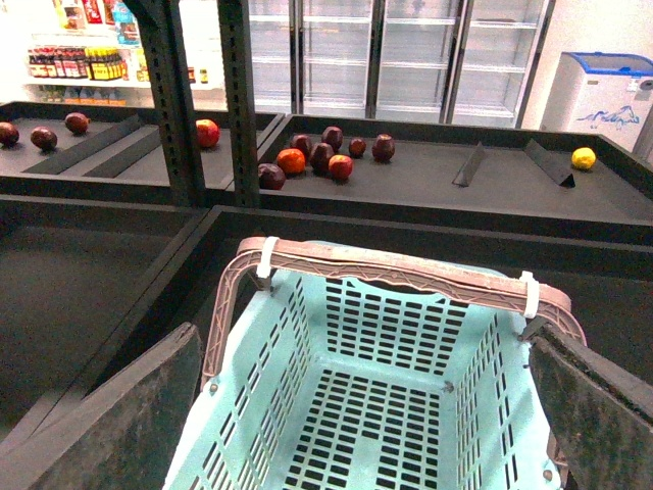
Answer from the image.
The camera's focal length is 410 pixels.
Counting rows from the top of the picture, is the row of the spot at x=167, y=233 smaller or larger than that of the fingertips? The row number is smaller for the spot at x=167, y=233.
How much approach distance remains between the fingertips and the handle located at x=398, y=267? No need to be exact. About 18 cm, forward only.
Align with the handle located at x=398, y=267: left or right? Pretty sure it's right.
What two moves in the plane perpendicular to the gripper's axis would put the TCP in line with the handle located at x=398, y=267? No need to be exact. Move the gripper 4 cm to the right and 9 cm down.
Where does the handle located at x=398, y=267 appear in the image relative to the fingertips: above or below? The handle located at x=398, y=267 appears above the fingertips in the image.
